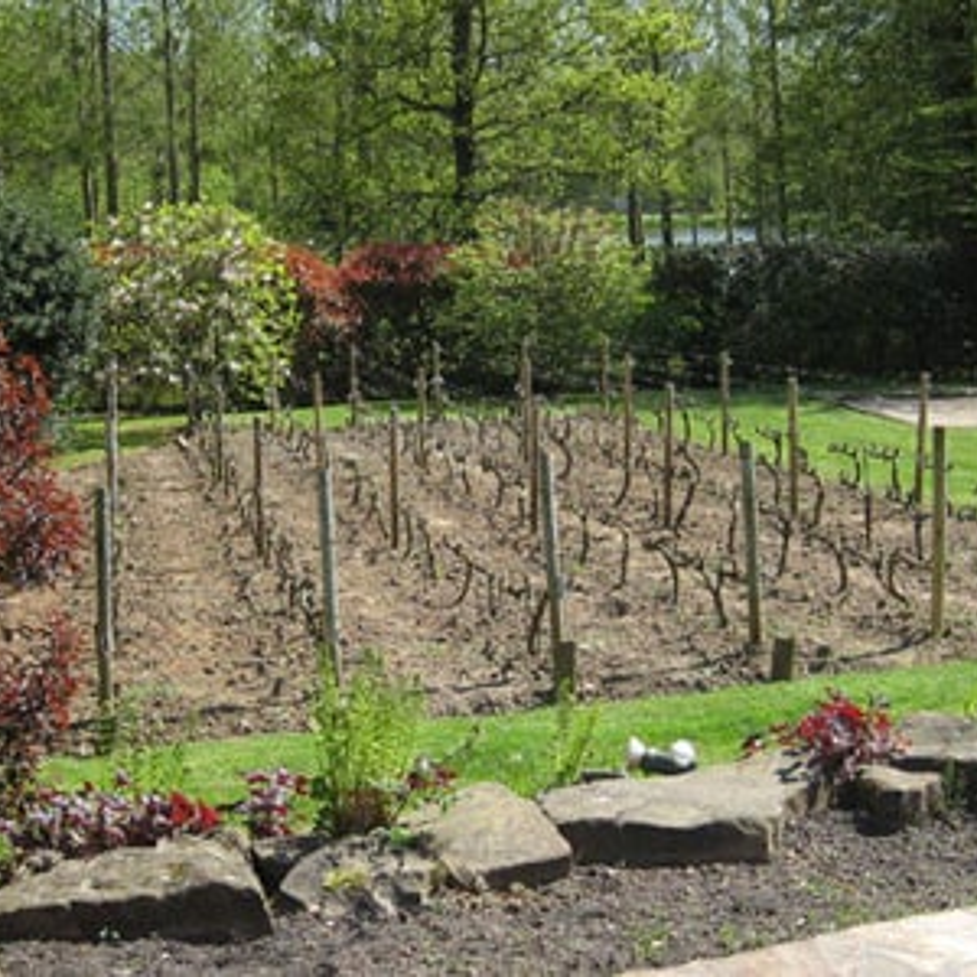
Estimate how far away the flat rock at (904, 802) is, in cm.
513.7
